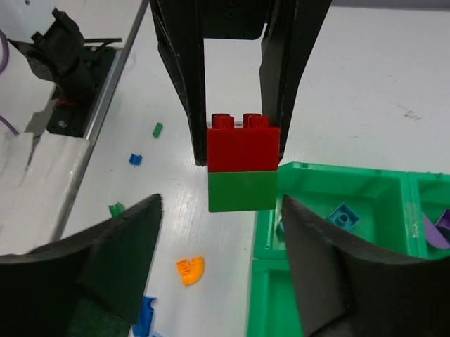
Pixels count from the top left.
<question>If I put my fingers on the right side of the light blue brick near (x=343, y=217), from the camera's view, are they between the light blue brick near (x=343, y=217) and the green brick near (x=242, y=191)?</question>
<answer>No.</answer>
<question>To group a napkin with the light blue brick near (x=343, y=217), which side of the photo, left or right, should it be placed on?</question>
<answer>Right.</answer>
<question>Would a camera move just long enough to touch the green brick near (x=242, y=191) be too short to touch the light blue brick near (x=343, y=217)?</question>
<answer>Yes.</answer>
